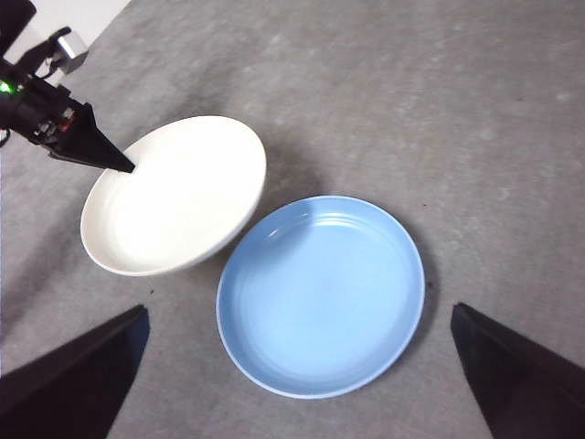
Can you see a blue plate?
=> Yes
What depth does the camera see point x=247, y=308 at?
=> 40.6 centimetres
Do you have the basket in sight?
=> No
Find the white plate and give the pixel.
=> x=175, y=194
